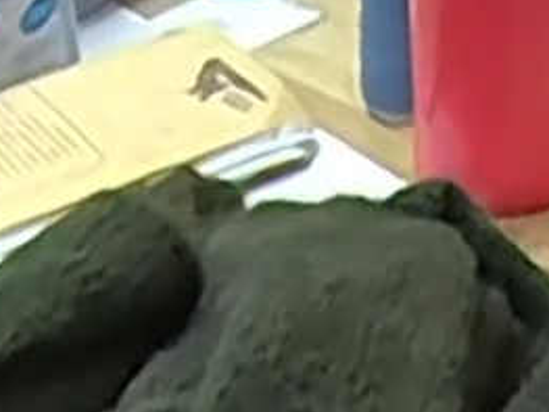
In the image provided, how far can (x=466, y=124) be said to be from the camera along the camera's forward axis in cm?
75.4

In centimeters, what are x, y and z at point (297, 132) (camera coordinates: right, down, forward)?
(1.1, -3.5, 79.0)

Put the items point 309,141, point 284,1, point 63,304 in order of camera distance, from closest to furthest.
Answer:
point 63,304
point 309,141
point 284,1

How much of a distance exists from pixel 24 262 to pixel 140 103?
0.680ft

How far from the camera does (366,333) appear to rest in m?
0.55

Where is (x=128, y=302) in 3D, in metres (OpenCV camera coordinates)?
(-0.055, 0.036, 0.620)

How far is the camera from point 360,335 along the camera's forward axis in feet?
1.80

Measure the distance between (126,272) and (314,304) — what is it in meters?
0.10

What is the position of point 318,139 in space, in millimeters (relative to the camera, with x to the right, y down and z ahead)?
(22, -33, 800)

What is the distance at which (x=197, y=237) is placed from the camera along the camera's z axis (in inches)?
26.18

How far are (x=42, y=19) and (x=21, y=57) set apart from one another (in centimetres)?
2.3

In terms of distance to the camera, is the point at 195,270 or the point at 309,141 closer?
the point at 195,270

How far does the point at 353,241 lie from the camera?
2.002ft

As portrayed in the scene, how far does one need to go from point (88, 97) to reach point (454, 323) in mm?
278

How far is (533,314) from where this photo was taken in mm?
656

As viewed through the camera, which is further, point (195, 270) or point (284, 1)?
point (284, 1)

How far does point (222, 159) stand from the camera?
29.95 inches

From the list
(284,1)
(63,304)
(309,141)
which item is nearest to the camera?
(63,304)

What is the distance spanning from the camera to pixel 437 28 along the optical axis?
733mm

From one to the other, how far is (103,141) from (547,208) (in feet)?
0.69

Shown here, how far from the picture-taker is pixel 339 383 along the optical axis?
1.739 ft

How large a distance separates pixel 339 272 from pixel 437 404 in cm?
6.1
